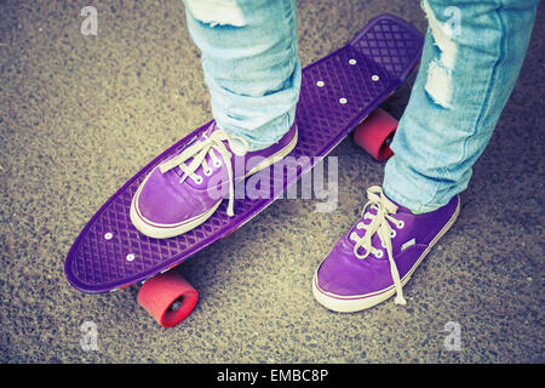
Operator: camera to the purple skateboard distance pls
I need it in mm.
Robot: around 877 mm
Operator: Estimate how far from the lens the purple sneaker at (199, 181) is. I need it in mm.
Robot: around 801 mm
Operator: Give the 3D distance separating the red skateboard wheel at (167, 298) and the white rubber sole at (200, 218). I need it in mm.
Robot: around 101 mm
